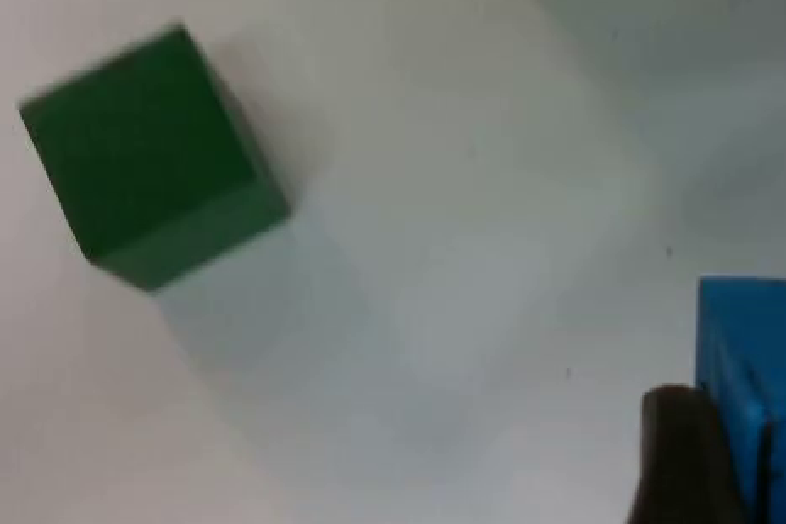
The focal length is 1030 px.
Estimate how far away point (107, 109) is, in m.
0.277
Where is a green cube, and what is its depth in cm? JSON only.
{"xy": [158, 172], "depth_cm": 27.4}
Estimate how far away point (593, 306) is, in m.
0.319
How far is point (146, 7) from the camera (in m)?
0.337
